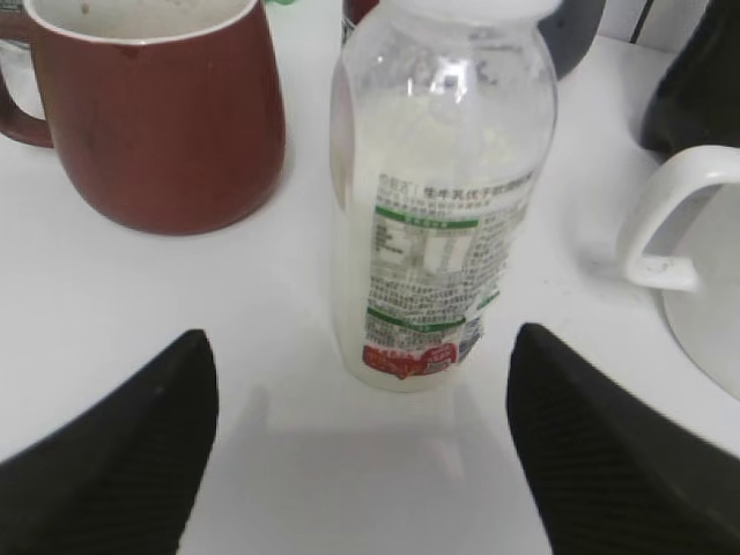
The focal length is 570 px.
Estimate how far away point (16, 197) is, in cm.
23.6
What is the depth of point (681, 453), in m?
0.074
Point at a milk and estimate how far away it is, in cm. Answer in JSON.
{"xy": [439, 197], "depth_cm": 12.4}
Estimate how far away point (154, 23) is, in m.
0.236
